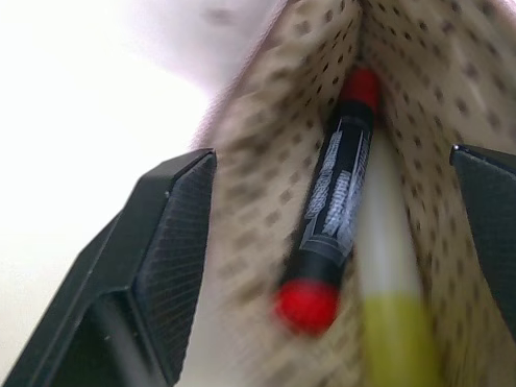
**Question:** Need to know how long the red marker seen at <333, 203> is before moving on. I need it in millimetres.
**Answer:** roughly 105 millimetres

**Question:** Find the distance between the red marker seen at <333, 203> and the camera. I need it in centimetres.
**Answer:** roughly 14.7 centimetres

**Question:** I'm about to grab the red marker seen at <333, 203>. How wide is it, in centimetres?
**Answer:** roughly 1.9 centimetres

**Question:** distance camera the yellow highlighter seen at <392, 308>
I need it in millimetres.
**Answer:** roughly 145 millimetres

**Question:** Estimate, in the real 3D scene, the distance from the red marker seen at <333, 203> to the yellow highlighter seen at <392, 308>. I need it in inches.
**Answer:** roughly 1.7 inches

